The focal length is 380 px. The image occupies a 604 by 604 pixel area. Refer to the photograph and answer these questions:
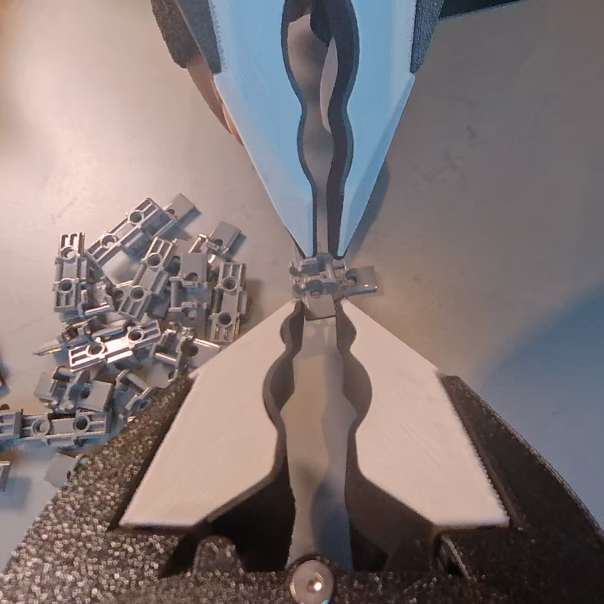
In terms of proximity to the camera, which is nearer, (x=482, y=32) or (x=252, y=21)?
(x=252, y=21)

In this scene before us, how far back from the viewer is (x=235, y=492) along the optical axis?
6.5 centimetres

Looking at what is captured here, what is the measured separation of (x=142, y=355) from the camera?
16.7cm

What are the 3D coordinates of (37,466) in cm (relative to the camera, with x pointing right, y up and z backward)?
(-10.8, -6.9, -15.4)

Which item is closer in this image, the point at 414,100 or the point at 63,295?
the point at 63,295

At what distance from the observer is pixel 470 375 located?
0.503ft

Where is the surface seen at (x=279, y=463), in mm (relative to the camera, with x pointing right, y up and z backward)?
(-4, -32, -71)

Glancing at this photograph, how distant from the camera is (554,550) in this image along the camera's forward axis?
54 millimetres

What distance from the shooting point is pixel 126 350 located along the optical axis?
6.27 inches

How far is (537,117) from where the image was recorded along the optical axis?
0.198m

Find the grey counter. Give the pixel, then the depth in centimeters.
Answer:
(533, 332), 15.8 centimeters

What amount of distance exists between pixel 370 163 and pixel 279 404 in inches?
3.53

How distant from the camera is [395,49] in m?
0.127

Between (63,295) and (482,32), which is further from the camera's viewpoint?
(482,32)

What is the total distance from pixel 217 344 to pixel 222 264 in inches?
1.43

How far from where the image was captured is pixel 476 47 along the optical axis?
21.8cm

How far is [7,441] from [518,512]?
0.189 m

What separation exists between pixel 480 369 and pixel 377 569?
0.089 meters
